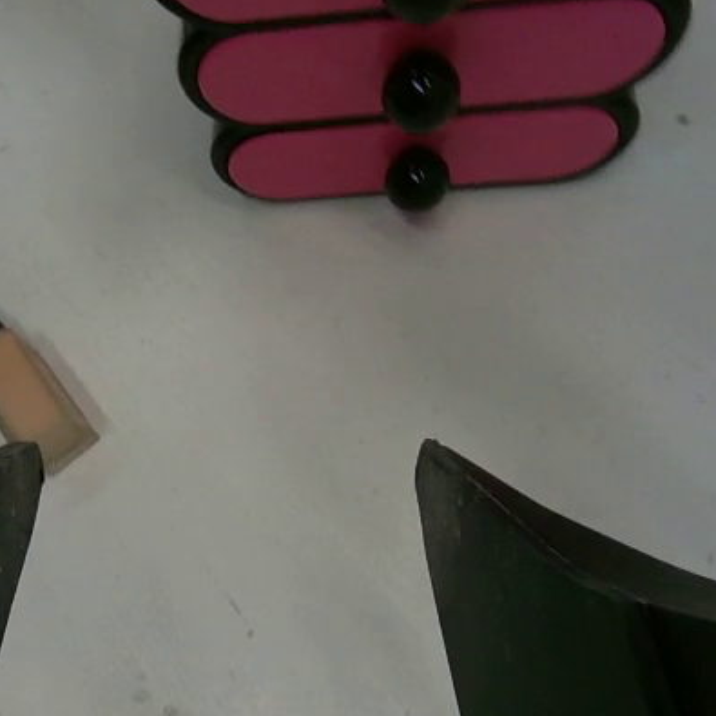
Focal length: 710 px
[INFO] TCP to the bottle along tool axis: 0.13 m
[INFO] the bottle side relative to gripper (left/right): Left
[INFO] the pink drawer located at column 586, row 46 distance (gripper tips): 0.23 m
